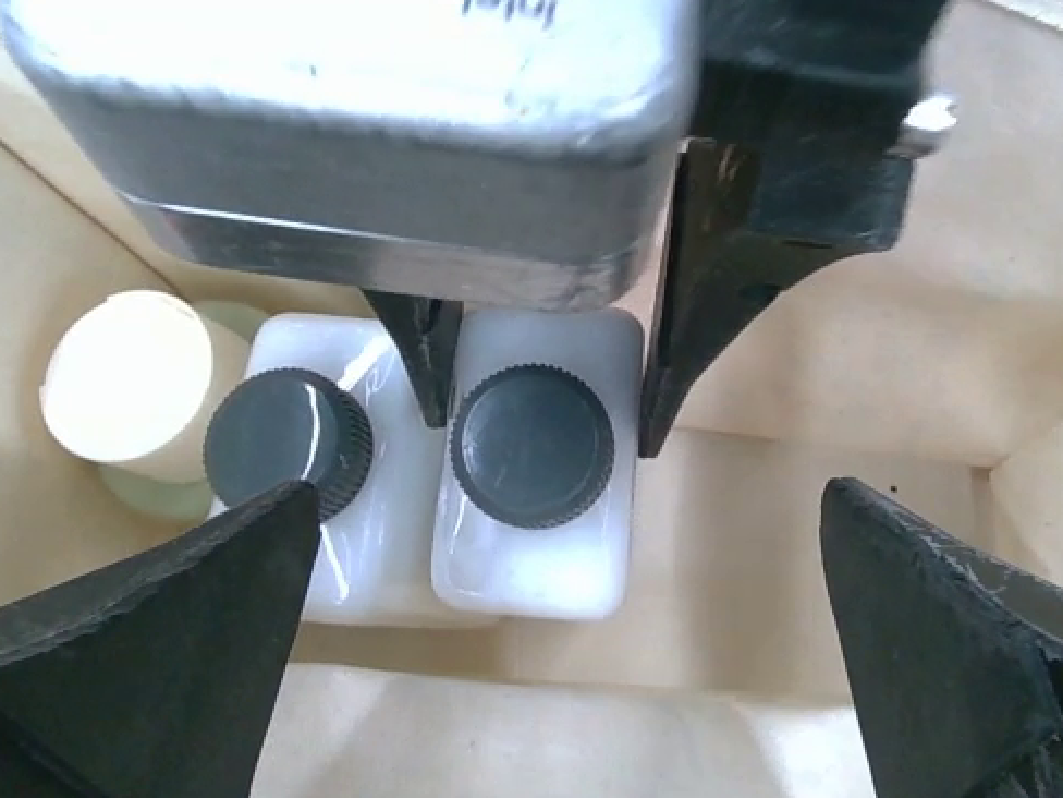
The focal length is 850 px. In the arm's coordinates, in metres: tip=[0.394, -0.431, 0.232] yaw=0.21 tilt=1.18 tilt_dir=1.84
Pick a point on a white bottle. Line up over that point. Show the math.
White bottle: pixel (532, 528)
Spot straight below the gripper: (567, 503)
Error right in the image: about -0.013 m
Error up in the image: about 0.001 m
Image right, in the arm's axes = (cos(yaw), sin(yaw)) = (cos(0.21), sin(0.21)) = (0.978, 0.208)
Image up, in the arm's axes = (-sin(yaw), cos(yaw)) = (-0.208, 0.978)
Move = error right * image right + error up * image up = -0.013 * (0.978, 0.208) + 0.001 * (-0.208, 0.978) = (-0.013, -0.002) m
Goal = tip + move = (0.394, -0.431) + (-0.013, -0.002) = (0.381, -0.433) m
Length of the move = sqrt((-0.013)^2 + (-0.002)^2) = 0.013 m
Lined up already (within 0.02 m)? 0.013 < 0.02, so yes
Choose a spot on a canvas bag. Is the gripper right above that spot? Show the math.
Canvas bag: pixel (1061, 365)
Spot straight below the gripper: (567, 503)
Error right in the image: about 0.133 m
Error up in the image: about 0.059 m
Image right, in the arm's axes = (cos(yaw), sin(yaw)) = (cos(0.21), sin(0.21)) = (0.978, 0.208)
Image up, in the arm's axes = (-sin(yaw), cos(yaw)) = (-0.208, 0.978)
Move = error right * image right + error up * image up = 0.133 * (0.978, 0.208) + 0.059 * (-0.208, 0.978) = (0.118, 0.085) m
Goal = tip + move = (0.394, -0.431) + (0.118, 0.085) = (0.512, -0.346) m
Length of the move = sqrt(0.118^2 + 0.085^2) = 0.145 m
Lined up (within 0.02 m)? 0.145 >= 0.02, so no
